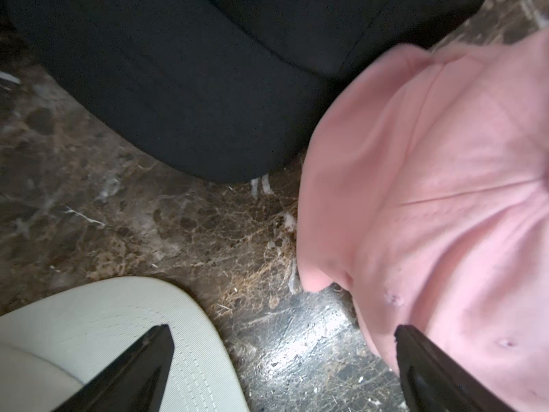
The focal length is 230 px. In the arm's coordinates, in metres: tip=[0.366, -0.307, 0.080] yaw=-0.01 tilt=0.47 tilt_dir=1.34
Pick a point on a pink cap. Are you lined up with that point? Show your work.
Pink cap: at (457, 201)
Going straight down, the gripper lands at: (272, 281)
Gap right in the picture ≈ 0.060 m
Gap up in the picture ≈ 0.051 m
Picture right, in the arm's axes = (cos(yaw), sin(yaw)) = (cos(-0.01), sin(-0.01)) = (1.000, -0.010)
Picture up, in the arm's axes = (-sin(yaw), cos(yaw)) = (0.010, 1.000)
Move = gap right * picture right + gap up * picture up = 0.060 * (1.000, -0.010) + 0.051 * (0.010, 1.000) = (0.061, 0.050) m
Target = tip + move = (0.366, -0.307) + (0.061, 0.050) = (0.427, -0.257) m
Distance to move = sqrt(0.061^2 + 0.050^2) = 0.079 m
Lined up (within 0.02 m)? 0.079 >= 0.02, so no
